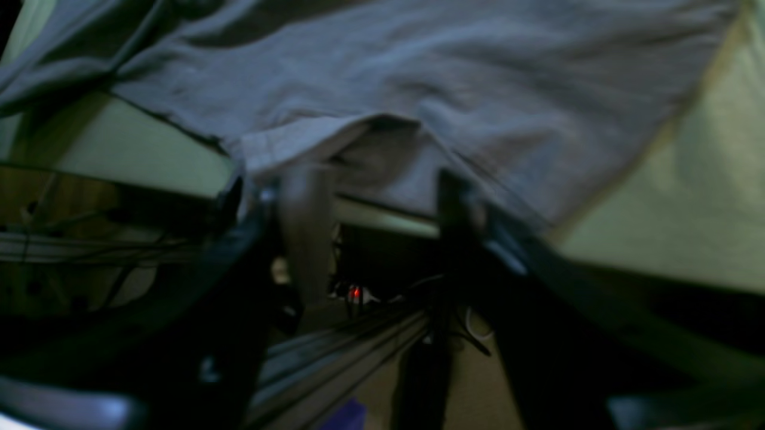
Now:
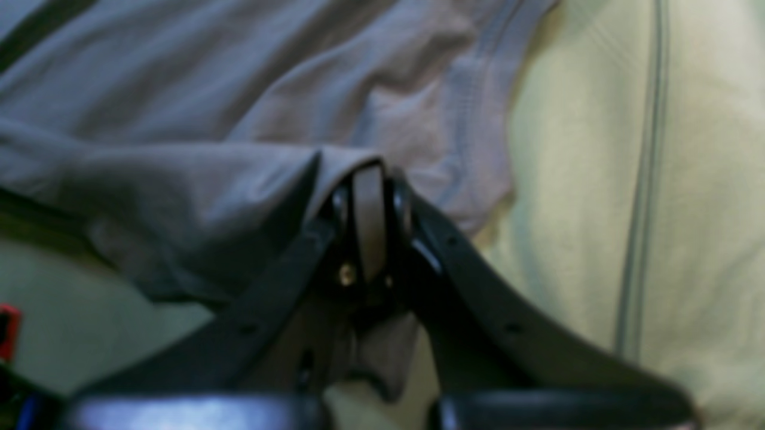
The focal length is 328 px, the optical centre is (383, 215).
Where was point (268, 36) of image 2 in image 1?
out of view
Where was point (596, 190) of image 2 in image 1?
out of view
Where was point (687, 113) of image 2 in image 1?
out of view
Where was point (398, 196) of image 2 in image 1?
on the gripper
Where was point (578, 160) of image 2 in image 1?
out of view
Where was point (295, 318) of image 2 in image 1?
on the gripper
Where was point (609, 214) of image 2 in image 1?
out of view
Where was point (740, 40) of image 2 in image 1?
out of view
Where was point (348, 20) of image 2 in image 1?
out of view
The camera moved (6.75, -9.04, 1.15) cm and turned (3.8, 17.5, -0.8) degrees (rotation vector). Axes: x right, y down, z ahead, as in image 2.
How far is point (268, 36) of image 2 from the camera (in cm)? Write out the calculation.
In image 1: out of view, so can't triangulate
Depth by eye: about 20.0 cm
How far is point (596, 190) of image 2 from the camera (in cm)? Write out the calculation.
In image 1: out of view, so can't triangulate
Depth by eye: about 19.8 cm
